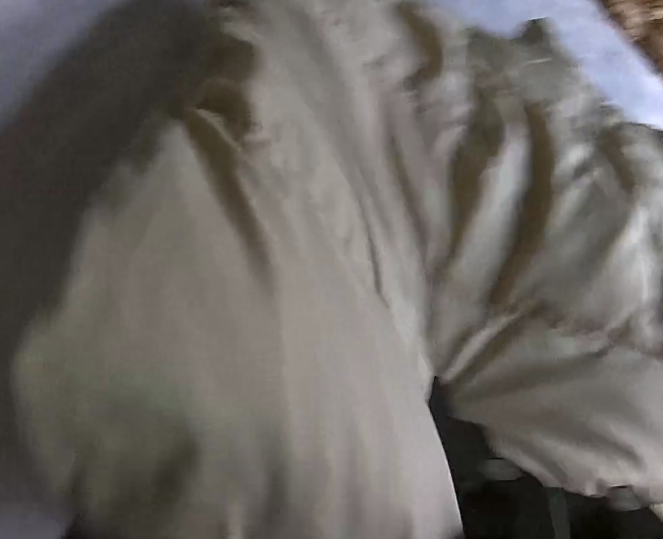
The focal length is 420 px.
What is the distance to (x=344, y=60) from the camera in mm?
134

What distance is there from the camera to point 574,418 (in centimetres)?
11.7

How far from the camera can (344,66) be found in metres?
0.13

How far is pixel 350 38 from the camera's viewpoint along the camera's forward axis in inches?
5.45

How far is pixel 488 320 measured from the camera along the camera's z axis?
0.416 feet

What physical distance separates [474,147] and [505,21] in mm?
264

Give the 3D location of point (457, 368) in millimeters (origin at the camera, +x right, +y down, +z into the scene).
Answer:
(39, 31, 123)

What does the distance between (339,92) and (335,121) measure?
0.49 inches

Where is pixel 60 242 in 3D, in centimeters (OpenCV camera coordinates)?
(-10.1, -1.1, 13.1)

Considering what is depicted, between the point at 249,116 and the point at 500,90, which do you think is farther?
the point at 500,90

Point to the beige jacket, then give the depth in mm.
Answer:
[369, 241], 119 mm

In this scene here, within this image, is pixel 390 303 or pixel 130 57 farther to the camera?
pixel 130 57

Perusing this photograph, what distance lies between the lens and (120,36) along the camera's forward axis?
0.16 meters

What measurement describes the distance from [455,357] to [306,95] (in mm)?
94

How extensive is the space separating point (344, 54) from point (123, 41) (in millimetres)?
116

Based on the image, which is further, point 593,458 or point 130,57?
point 130,57

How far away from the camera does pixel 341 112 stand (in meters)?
0.13

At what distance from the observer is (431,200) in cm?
13.2
